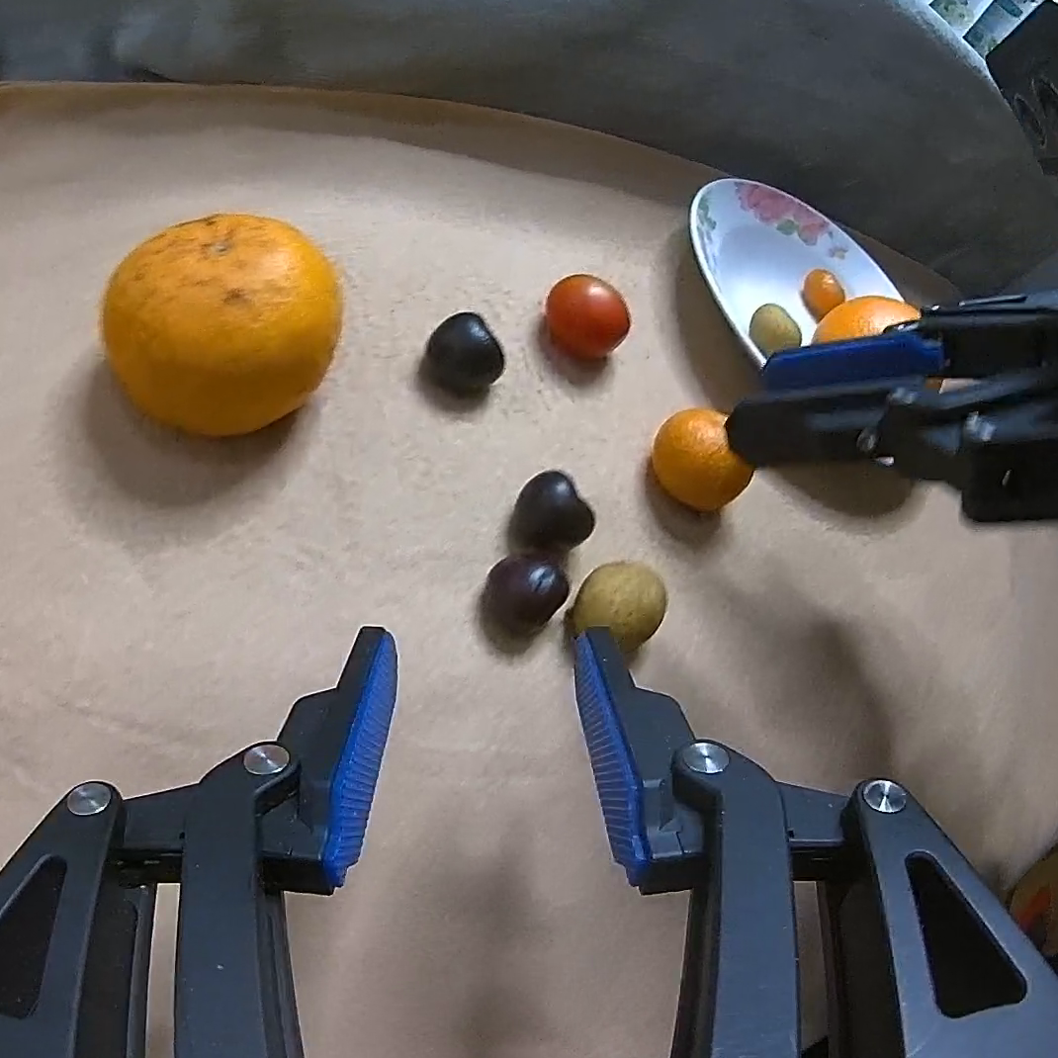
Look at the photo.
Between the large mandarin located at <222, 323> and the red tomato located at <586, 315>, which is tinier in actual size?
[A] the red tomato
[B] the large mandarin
A
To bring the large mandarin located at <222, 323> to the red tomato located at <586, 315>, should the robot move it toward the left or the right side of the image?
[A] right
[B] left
A
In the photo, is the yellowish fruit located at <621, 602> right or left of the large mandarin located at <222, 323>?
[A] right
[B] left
A
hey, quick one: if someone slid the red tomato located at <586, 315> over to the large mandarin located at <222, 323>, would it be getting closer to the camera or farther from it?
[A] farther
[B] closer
B
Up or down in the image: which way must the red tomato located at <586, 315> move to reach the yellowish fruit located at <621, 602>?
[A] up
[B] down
B
